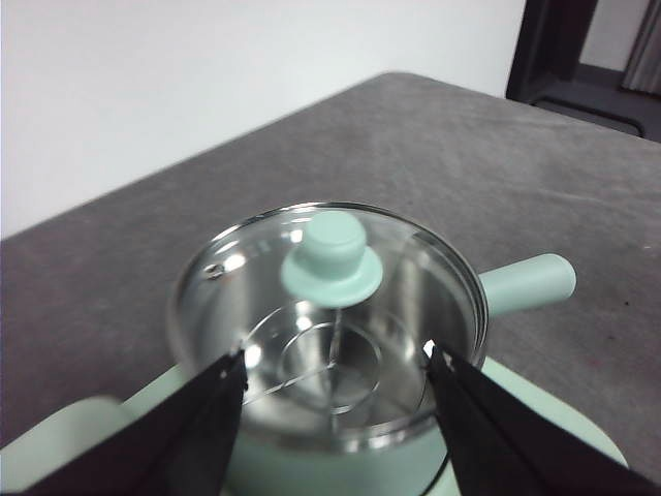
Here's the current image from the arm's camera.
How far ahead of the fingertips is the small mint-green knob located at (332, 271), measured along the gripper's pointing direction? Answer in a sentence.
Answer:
Along the gripper's pointing direction, the small mint-green knob located at (332, 271) lies ahead of the fingertips by 9.1cm.
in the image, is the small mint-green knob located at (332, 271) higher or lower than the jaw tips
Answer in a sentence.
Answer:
In the image, the small mint-green knob located at (332, 271) appears higher than the jaw tips.
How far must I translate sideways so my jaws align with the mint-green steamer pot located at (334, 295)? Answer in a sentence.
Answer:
The lateral move that lines the hand up with the mint-green steamer pot located at (334, 295) is 0.3cm to the left.
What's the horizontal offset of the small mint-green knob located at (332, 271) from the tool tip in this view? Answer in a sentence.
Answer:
To be in line with the small mint-green knob located at (332, 271), the fingertips should slide 0.4cm to the left.
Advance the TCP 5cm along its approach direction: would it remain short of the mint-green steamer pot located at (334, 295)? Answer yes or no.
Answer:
Yes
